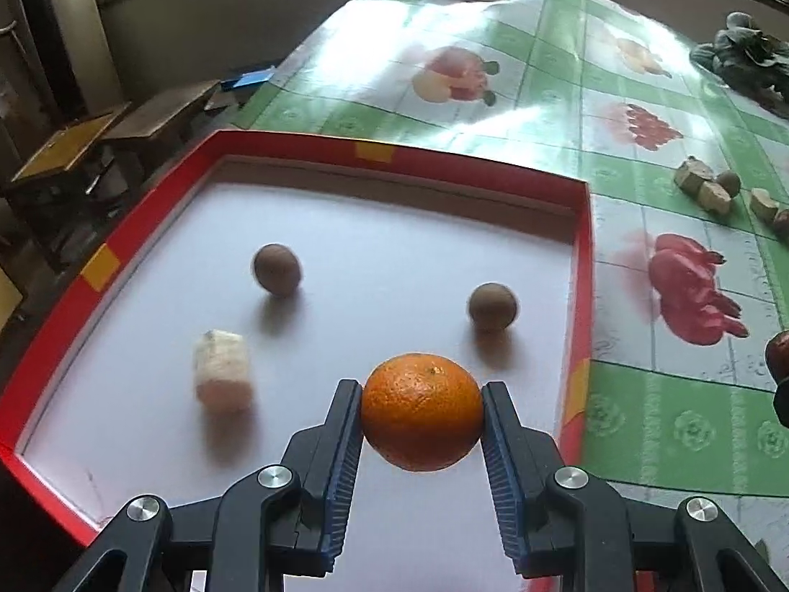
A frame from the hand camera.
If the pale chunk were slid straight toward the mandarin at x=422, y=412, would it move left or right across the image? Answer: right
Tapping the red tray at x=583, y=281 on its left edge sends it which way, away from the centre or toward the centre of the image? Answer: away from the centre
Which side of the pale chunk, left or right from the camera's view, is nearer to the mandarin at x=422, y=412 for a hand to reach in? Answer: right
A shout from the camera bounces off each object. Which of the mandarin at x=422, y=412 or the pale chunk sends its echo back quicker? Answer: the mandarin
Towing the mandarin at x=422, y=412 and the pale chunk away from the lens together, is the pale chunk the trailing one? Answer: no
